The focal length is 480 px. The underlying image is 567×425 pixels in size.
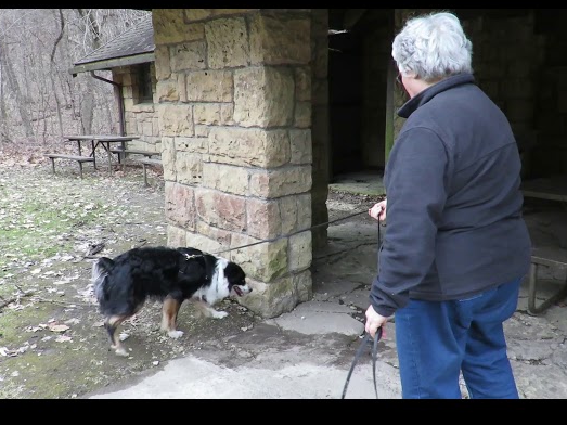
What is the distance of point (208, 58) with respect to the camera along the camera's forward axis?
387cm

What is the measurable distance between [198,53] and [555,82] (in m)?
6.70

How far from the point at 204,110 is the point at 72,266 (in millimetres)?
2363

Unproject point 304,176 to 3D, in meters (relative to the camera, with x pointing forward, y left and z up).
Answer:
(3.89, -0.17, 0.30)

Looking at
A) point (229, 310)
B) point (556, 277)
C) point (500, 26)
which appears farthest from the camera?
point (500, 26)

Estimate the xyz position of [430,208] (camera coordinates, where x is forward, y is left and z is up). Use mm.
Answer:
(1684, -518, 13)

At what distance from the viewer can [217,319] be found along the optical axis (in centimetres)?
383

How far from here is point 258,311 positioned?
3882 mm

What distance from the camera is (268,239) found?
3.72 meters

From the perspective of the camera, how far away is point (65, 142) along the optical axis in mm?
15227

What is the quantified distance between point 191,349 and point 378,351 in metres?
1.31

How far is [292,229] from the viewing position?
3888mm

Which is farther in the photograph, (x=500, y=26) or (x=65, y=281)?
(x=500, y=26)

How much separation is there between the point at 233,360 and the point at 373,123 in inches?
365

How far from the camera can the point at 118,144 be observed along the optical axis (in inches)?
544

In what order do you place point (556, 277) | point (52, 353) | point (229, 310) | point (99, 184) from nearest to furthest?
1. point (52, 353)
2. point (229, 310)
3. point (556, 277)
4. point (99, 184)

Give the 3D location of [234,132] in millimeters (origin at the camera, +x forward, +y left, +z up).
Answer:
(3773, 386, 630)

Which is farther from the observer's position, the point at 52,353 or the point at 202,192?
the point at 202,192

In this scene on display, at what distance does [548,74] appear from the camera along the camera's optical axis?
26.4 feet

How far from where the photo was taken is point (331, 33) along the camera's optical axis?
9.31 metres

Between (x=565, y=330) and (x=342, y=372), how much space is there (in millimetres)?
1845

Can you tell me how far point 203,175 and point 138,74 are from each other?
9.71 m

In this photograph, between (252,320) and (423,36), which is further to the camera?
(252,320)
